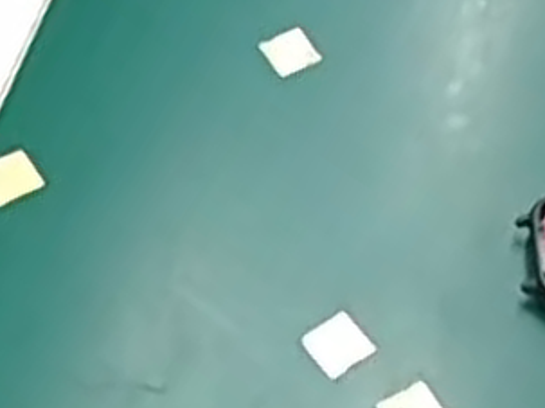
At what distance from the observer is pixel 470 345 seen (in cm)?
35.5

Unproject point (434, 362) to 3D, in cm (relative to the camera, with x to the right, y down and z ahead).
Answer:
(4.5, 4.4, 35.2)

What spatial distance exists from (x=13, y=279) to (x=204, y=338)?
0.189ft

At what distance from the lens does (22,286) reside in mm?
366

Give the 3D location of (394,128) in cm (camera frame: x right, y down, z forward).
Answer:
(3.8, -2.4, 40.0)

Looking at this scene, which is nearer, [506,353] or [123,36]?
[506,353]

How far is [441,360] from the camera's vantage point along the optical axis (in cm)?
35.2

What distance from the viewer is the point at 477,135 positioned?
39.7cm

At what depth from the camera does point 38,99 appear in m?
0.404

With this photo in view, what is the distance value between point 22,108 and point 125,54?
0.123 ft

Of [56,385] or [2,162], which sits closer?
[56,385]

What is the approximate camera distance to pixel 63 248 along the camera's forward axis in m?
0.374

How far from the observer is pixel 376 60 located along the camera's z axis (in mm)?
416

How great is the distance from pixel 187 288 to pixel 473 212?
8.9 centimetres

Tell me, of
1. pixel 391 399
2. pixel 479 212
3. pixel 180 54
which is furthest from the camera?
pixel 180 54

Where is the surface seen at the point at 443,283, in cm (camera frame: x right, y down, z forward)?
(5.0, 2.3, 36.7)

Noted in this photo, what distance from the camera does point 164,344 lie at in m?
0.358

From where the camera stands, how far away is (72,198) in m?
0.385

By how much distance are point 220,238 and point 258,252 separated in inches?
0.48

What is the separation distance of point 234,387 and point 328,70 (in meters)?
0.116

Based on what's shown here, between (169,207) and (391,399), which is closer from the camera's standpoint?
(391,399)

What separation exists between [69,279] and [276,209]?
2.50 inches

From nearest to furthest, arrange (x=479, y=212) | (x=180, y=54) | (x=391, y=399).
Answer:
(x=391, y=399), (x=479, y=212), (x=180, y=54)
